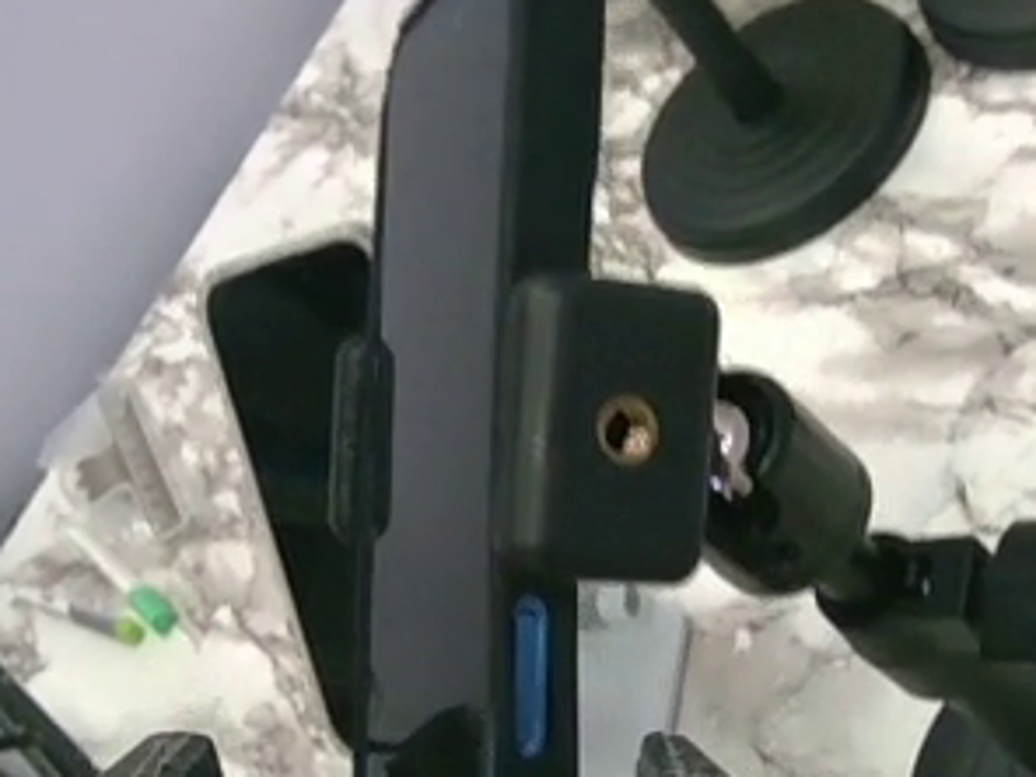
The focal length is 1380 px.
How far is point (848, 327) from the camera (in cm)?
45.3
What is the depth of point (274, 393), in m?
0.385
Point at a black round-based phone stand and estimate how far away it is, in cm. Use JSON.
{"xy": [740, 190], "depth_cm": 49.2}
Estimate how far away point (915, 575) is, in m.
0.229
